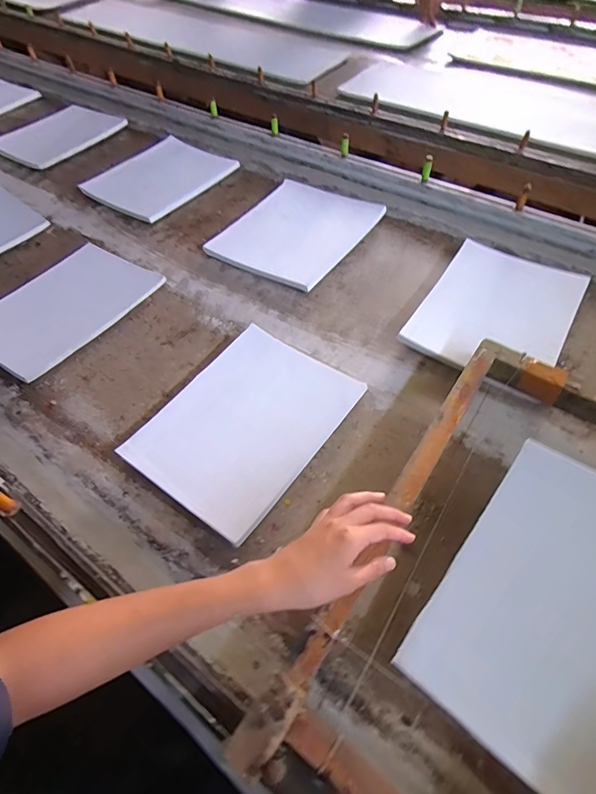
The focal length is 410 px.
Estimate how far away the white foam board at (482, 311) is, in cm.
64.0
